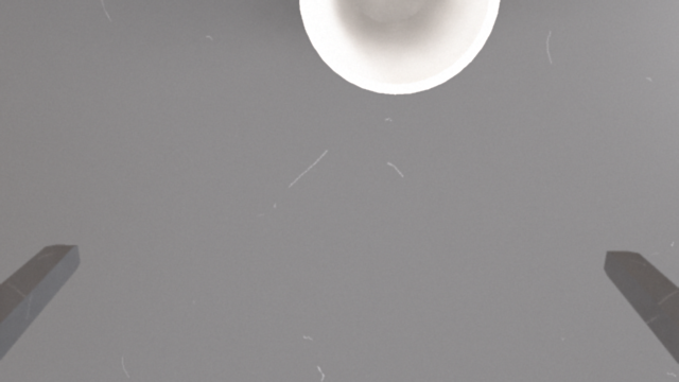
pixel (96, 322) → pixel (177, 318) length (cm) = 5.0
pixel (569, 302)/pixel (320, 41) farther from lens = pixel (569, 302)
farther from lens, pixel (674, 137) or pixel (212, 312) = pixel (212, 312)
sensor-to-pixel (177, 318) distance (cm) = 36.7
distance pixel (674, 137) to pixel (569, 302) (cm) = 10.6
distance from pixel (212, 312) to pixel (320, 41) (cm) = 21.0
pixel (96, 322) camera distance (cm) = 37.1
camera depth of pixel (273, 201) (cm) = 33.6
